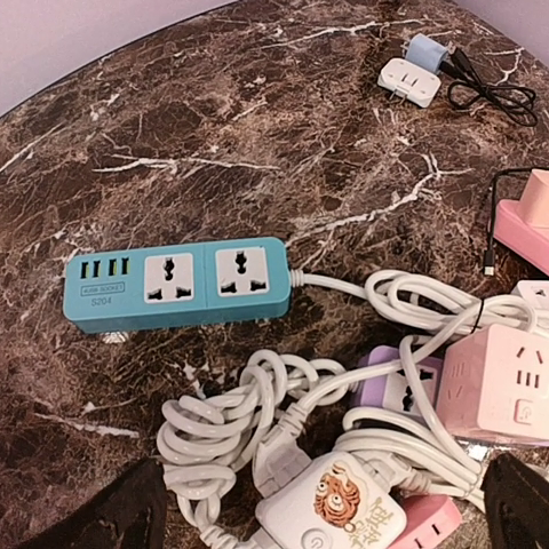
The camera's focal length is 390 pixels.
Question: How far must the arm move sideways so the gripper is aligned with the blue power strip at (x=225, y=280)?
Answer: That's 6.6 cm left.

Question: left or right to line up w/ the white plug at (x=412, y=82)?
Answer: I'm going with right.

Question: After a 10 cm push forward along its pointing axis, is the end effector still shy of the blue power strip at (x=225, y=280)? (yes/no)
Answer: Yes.

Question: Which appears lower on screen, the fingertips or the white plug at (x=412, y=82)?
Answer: In the photo, the fingertips appear lower than the white plug at (x=412, y=82).

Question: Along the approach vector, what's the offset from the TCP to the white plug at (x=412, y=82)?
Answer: That'd be 38.2 cm.

